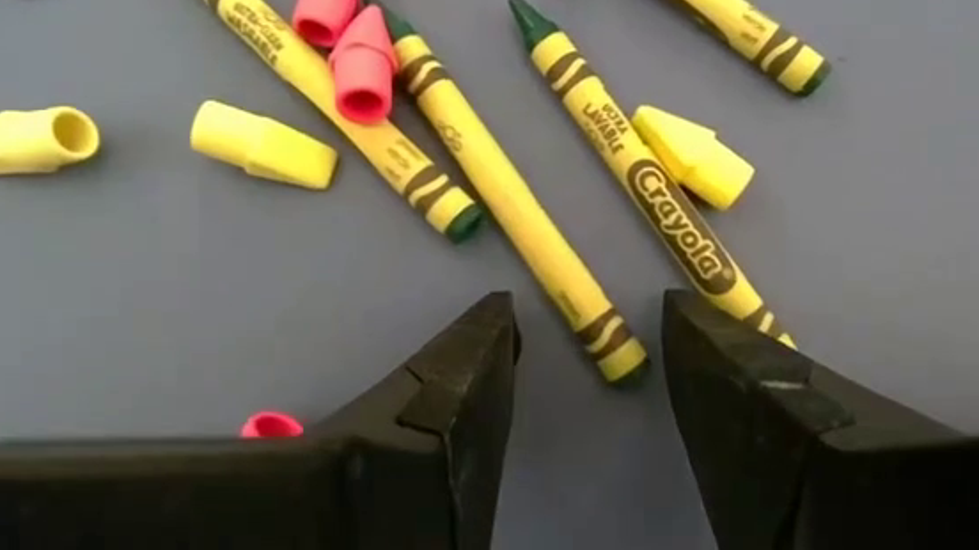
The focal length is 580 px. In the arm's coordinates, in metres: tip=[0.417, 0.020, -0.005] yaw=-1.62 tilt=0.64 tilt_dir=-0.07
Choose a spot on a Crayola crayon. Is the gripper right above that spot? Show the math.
Crayola crayon: at (662, 215)
Going straight down, the gripper lands at: (587, 329)
Gap right in the image ≈ 0.014 m
Gap up in the image ≈ 0.021 m
Image right, in the arm's axes = (cos(yaw), sin(yaw)) = (cos(-1.62), sin(-1.62)) = (-0.049, -0.999)
Image up, in the arm's axes = (-sin(yaw), cos(yaw)) = (0.999, -0.049)
Move = gap right * image right + gap up * image up = 0.014 * (-0.049, -0.999) + 0.021 * (0.999, -0.049) = (0.020, -0.015) m
Target = tip + move = (0.417, 0.020) + (0.020, -0.015) = (0.437, 0.005) m
Distance to move = sqrt(0.020^2 + (-0.015)^2) = 0.025 m
Lined up (within 0.02 m)? 0.025 >= 0.02, so no
